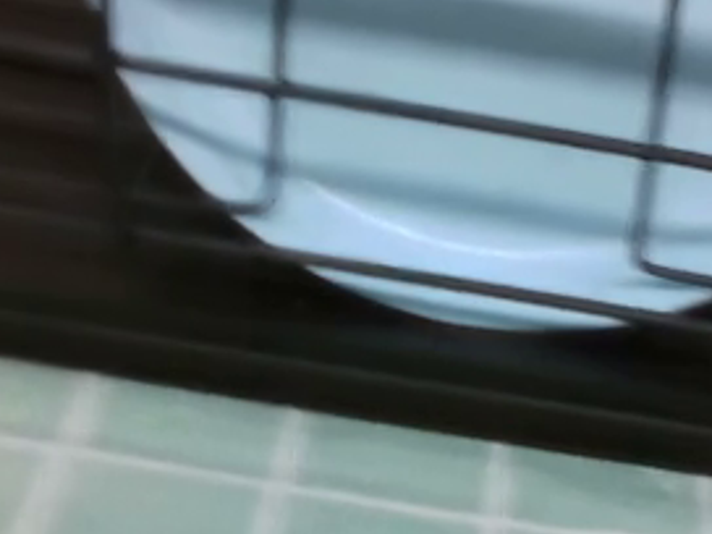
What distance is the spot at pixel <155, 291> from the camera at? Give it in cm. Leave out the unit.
39.2

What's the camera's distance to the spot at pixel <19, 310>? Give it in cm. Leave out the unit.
39.0

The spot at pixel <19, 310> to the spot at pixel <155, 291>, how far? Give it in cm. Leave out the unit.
3.3

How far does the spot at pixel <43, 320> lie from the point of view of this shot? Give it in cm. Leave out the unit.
38.9

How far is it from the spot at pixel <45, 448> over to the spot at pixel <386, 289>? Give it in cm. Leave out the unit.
9.0

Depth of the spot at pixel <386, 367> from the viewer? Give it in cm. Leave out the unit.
38.1

